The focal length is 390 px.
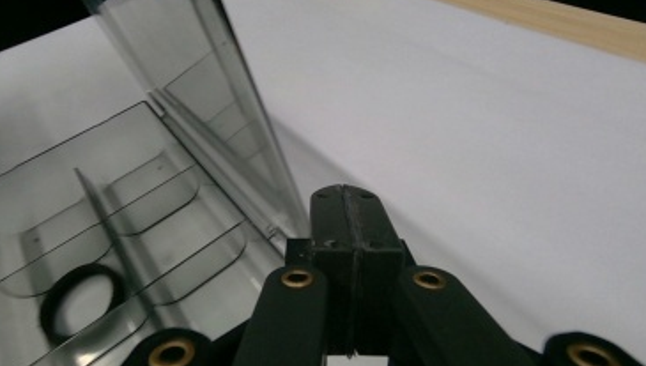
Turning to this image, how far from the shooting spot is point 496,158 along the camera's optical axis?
0.795 feet

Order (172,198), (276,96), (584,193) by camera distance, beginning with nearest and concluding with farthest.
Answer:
1. (584,193)
2. (172,198)
3. (276,96)

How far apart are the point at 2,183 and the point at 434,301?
258 mm

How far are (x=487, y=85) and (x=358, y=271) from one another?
25.8cm

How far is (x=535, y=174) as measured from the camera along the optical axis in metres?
0.231

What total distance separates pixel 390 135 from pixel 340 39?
0.140m

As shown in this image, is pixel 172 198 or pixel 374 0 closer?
pixel 172 198

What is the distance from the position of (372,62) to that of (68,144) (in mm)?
236

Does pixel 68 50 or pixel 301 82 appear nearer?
pixel 301 82

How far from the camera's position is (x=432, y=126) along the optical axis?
0.268 metres

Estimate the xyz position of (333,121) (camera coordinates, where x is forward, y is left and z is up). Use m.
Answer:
(0.283, -0.007, 0.045)

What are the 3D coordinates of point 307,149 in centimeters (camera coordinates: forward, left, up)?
(26.7, 1.1, 2.3)

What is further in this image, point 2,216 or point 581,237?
point 2,216

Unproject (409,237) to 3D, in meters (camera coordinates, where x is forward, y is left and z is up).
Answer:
(0.211, -0.047, -0.030)

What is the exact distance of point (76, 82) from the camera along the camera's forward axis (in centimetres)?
37.0

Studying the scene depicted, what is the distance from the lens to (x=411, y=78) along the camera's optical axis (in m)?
0.307

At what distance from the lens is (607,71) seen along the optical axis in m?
0.286

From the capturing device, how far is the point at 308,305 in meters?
0.063

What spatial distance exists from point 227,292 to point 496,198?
15.8 centimetres

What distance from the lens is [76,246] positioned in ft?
0.758

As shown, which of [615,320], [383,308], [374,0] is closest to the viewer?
[383,308]

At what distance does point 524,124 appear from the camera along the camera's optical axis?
25.9 centimetres

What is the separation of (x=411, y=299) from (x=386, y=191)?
171mm
